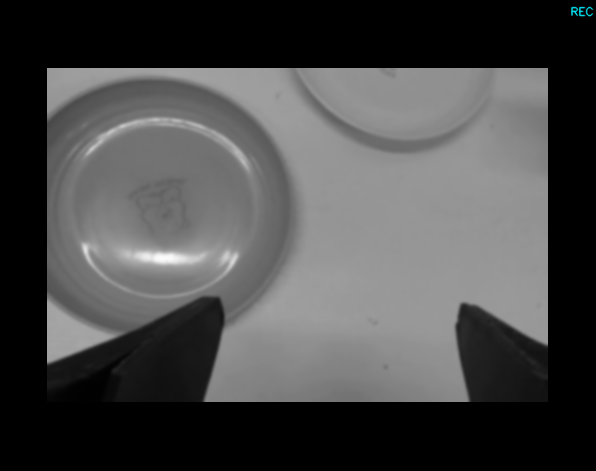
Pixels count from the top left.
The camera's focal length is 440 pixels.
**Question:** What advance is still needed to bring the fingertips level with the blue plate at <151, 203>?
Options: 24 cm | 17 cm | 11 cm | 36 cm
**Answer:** 17 cm

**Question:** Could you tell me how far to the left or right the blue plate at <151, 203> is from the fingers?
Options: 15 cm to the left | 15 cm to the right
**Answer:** 15 cm to the left

